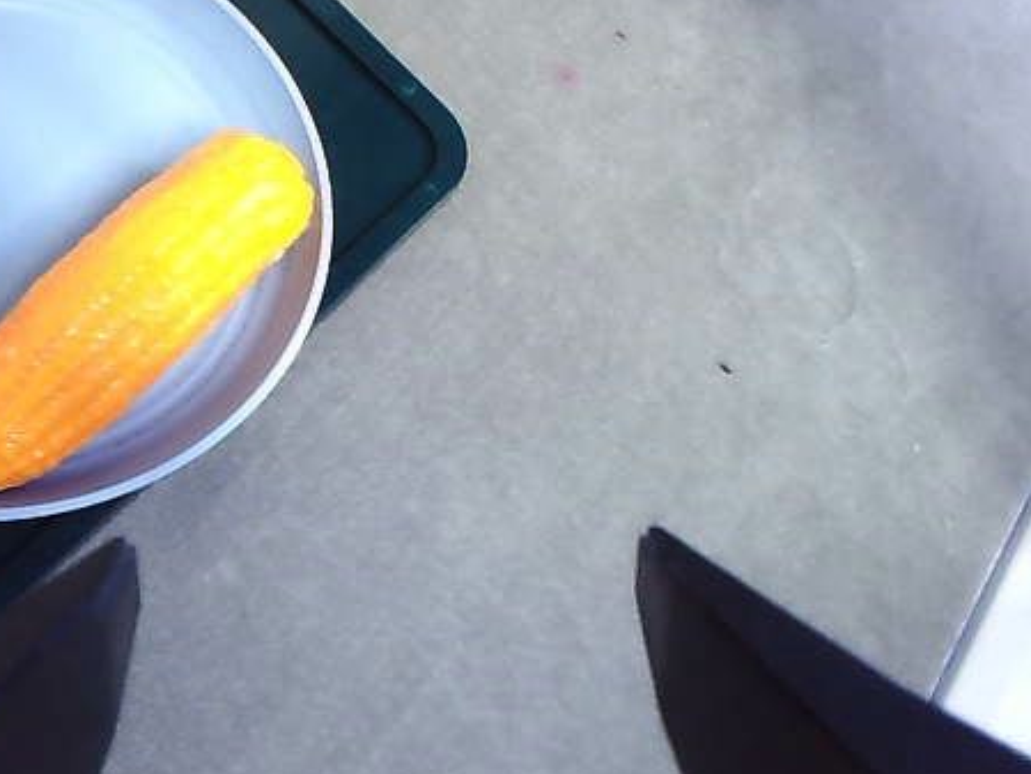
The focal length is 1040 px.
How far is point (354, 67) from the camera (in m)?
0.399
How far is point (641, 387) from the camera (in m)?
0.390
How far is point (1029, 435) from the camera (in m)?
0.435
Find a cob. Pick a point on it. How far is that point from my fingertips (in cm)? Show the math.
Where the fingertips would meet: at (399, 561), depth ≈ 12.3 cm
Cob: at (127, 313), depth ≈ 29.3 cm
Forward = object depth - fingertip depth = 29.3 - 12.3 = 17.0 cm
Right of the fingertips ≈ -7.5 cm
Down from the fingertips ≈ -2.9 cm
Distance = sqrt(forward^2 + right^2 + down^2) = sqrt(17.0^2 + (-7.5)^2 + (-2.9)^2) = 18.8 cm
